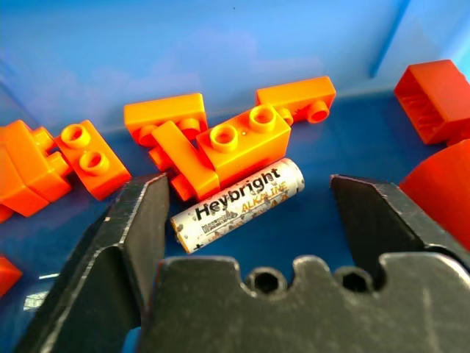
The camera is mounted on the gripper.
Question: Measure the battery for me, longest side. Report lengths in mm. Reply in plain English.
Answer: Tip to tip, the battery measures about 51 millimetres.

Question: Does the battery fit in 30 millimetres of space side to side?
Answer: yep

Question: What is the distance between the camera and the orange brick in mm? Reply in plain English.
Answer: The orange brick sits 102 millimetres from the camera.

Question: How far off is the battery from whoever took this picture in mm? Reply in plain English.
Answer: In camera coordinates, the battery has a depth of 104 millimetres.

